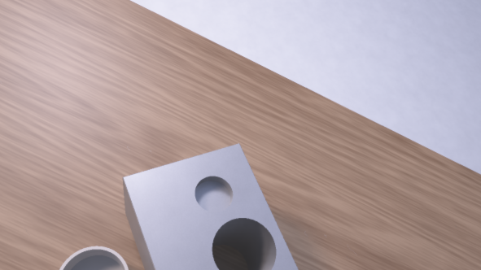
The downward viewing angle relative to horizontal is 58 deg.
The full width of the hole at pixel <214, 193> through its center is 2.7 centimeters.
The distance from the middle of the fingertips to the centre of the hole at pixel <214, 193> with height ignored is 8.8 centimeters.
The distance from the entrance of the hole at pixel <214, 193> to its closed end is 0.9 centimeters.
